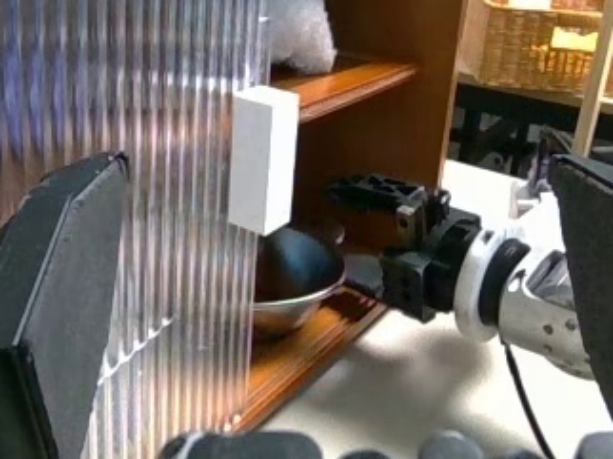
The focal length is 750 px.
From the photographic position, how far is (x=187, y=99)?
254 mm

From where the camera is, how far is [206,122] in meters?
0.268

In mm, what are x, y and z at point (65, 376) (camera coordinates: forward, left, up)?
(80, 25, -15)

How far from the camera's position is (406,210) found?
0.419m

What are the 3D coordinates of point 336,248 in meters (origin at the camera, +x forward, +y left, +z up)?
(0.479, -0.019, -0.011)

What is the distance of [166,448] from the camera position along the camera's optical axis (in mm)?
64

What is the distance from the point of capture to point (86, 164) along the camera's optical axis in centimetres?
10.3

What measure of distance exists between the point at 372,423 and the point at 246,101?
19.4cm

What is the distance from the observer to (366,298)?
1.579 feet

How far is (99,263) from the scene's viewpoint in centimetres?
9.6

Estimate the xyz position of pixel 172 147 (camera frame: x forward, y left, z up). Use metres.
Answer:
(0.255, 0.045, 0.028)

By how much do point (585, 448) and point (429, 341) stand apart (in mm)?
406

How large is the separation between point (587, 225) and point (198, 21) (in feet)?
0.584

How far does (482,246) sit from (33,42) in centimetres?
27.2

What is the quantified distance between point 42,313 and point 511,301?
33.6 cm

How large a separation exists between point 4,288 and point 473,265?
13.54 inches

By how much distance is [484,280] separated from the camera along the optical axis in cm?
39.3

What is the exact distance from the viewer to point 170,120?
250 mm
